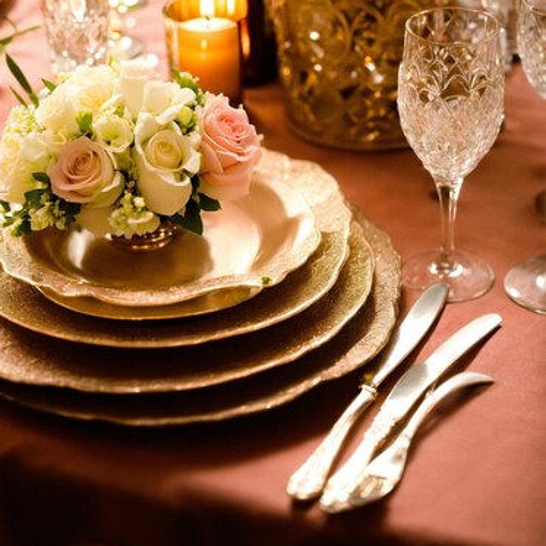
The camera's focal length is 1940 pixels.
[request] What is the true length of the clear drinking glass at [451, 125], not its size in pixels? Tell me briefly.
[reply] Somewhere around 0.2 metres.
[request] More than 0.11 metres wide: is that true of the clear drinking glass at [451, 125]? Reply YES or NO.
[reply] NO
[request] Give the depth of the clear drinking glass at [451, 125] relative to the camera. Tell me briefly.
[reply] Somewhere near 1.4 metres.
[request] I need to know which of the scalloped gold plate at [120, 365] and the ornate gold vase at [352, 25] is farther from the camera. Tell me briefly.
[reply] It's the ornate gold vase.
